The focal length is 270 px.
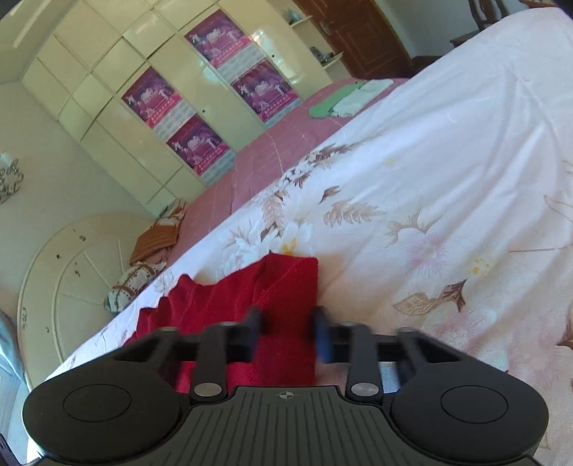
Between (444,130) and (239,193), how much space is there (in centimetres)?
106.1

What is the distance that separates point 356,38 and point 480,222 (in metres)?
2.911

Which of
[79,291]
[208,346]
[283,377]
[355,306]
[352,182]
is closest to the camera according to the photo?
[208,346]

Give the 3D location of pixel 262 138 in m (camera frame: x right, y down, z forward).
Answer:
(-0.158, -0.692, 1.586)

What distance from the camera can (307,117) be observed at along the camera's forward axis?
1.311 m

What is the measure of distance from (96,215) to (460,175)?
6.584ft

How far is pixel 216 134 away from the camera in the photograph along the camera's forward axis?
6.602 ft

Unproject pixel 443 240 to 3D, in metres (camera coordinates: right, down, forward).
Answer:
(0.088, -0.004, 0.131)

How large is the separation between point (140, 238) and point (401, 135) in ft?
5.592

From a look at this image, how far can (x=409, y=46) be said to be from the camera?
6.829ft

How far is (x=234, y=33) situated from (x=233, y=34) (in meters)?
0.011

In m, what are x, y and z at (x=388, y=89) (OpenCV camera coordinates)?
(0.430, -0.670, 0.929)

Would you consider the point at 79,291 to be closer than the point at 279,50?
Yes

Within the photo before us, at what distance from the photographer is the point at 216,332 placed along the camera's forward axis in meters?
0.090

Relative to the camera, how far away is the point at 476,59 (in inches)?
8.06

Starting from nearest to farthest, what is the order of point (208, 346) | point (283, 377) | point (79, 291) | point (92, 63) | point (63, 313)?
point (208, 346) < point (283, 377) < point (63, 313) < point (79, 291) < point (92, 63)

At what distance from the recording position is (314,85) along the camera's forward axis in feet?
6.405

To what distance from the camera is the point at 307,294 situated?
14.3 cm

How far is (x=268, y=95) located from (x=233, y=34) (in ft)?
2.019

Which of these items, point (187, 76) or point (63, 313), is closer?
point (63, 313)

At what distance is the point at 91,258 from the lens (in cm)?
128.4

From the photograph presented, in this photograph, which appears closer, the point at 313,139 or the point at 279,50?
the point at 313,139

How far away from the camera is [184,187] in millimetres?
2178
